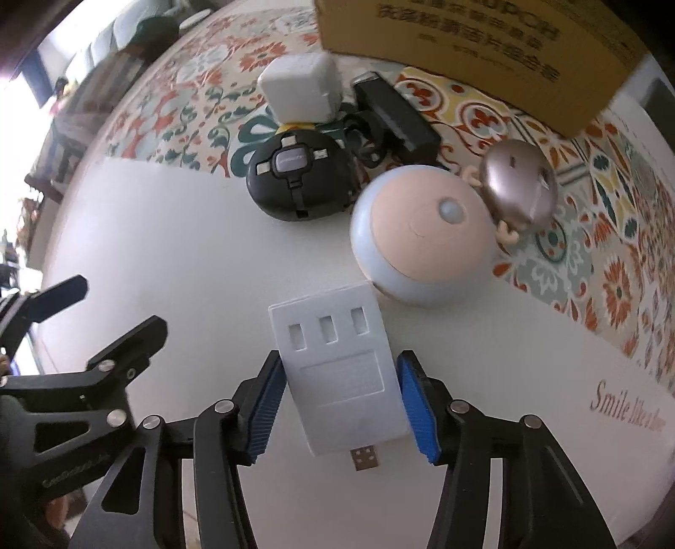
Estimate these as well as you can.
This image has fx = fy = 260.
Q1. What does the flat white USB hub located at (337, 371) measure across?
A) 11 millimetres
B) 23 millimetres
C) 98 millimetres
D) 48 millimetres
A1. D

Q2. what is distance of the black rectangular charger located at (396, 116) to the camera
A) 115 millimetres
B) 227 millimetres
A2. A

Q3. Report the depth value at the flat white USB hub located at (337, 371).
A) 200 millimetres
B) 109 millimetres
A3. B

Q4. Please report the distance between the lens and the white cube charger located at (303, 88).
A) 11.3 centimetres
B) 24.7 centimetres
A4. A

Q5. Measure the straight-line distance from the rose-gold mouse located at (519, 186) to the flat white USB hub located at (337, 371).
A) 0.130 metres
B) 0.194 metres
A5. A

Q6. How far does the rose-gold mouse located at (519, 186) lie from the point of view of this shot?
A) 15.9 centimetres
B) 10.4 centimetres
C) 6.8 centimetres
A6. B

